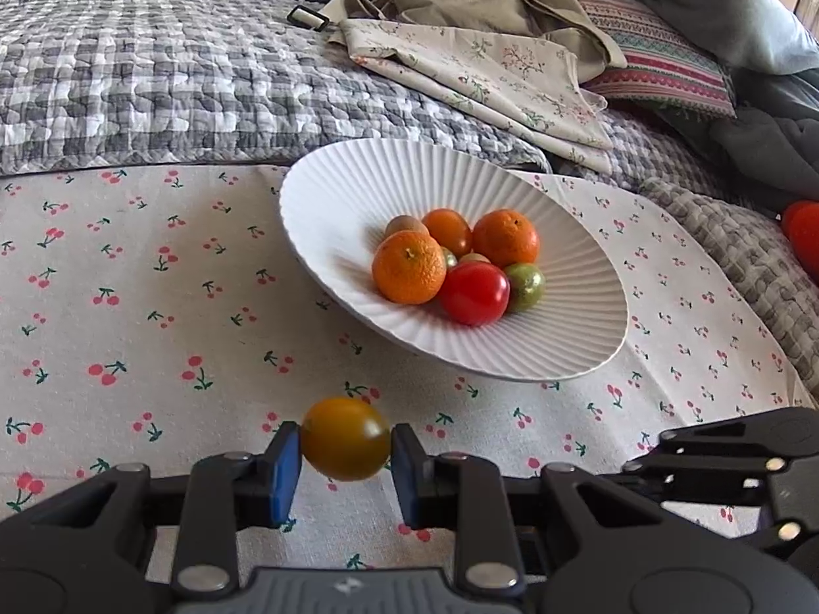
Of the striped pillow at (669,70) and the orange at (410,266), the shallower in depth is the orange.
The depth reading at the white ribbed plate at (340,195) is 11 in.
